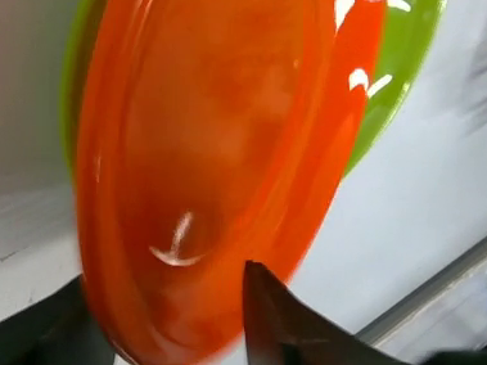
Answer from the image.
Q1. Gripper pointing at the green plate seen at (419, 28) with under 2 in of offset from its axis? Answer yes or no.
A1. no

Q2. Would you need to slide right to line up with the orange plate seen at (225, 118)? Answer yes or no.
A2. yes

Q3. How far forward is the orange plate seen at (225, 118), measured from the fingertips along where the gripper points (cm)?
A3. 3.6

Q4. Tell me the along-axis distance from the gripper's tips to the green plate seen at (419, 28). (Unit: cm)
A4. 9.0

